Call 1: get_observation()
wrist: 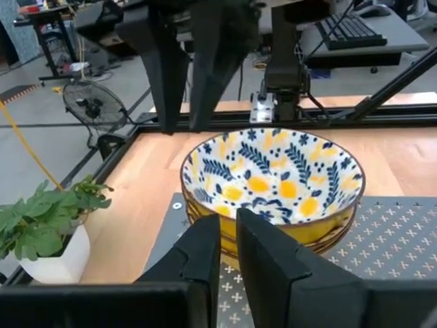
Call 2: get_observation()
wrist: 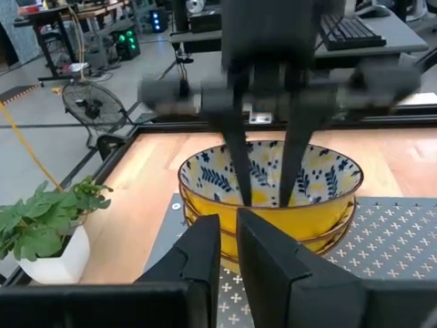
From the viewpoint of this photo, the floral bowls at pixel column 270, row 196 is 252 millimetres away.
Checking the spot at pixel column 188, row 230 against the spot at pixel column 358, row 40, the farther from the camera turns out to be the spot at pixel column 358, row 40.
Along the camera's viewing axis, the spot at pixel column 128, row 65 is 4330 millimetres out.
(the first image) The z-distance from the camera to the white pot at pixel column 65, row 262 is 359 millimetres.
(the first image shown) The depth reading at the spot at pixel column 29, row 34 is 4596 millimetres.
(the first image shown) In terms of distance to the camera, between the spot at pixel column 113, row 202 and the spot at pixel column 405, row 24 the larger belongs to the spot at pixel column 405, row 24.
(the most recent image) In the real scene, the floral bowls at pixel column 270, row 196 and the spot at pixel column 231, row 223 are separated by 87 millimetres, point to point.
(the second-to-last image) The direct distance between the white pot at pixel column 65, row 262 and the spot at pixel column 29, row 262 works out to 41 millimetres.
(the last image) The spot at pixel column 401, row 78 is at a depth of 183 millimetres.
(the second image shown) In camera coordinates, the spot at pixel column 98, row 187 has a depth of 419 millimetres.
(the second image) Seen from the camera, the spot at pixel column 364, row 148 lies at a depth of 600 millimetres.
